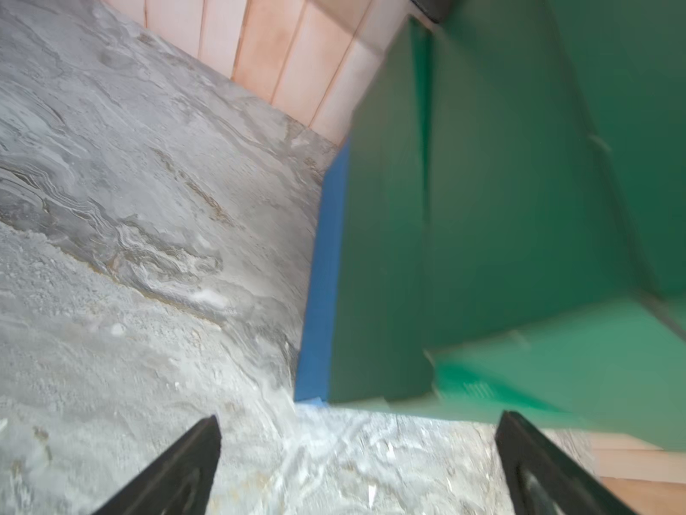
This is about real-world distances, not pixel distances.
Give an estimate of the distance between point (x=289, y=368) and point (x=216, y=358). Roughly is fine.
About 8 cm.
What's the depth of point (x=157, y=22) in this frame? Roughly is fine.
Looks like 43 cm.
please estimate depth for point (x=31, y=56)
Roughly is fine.
Approximately 34 cm.
Are the camera and point (x=164, y=237) less than 20 cm apart?
No
Based on this photo, what's the distance between point (x=157, y=22) and point (x=31, y=56)? Roughly is fine.
Looks like 15 cm.
What's nearer the camera in this picture, point (x=264, y=293) or point (x=216, y=358)?
Point (x=216, y=358) is in front.
Any idea how far point (x=264, y=293) is from point (x=164, y=237)? Roughly is fine.
They're about 12 cm apart.
Which is further into the scene, point (x=289, y=368) or point (x=465, y=467)?
The farther one is point (x=465, y=467).
